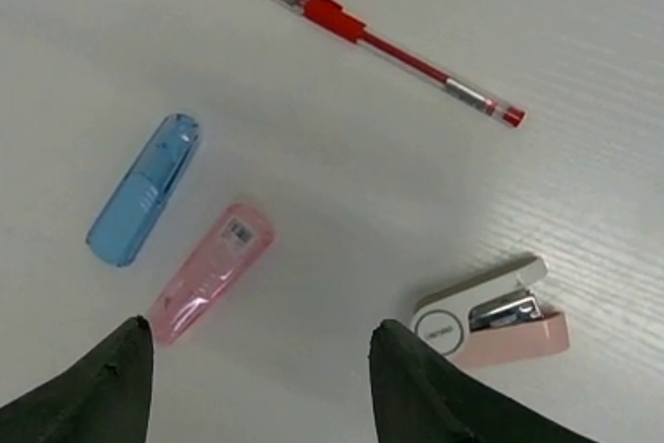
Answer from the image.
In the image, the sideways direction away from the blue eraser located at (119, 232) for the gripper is right.
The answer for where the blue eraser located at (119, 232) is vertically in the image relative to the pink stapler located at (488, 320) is up.
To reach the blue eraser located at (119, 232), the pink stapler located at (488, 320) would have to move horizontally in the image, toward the left.
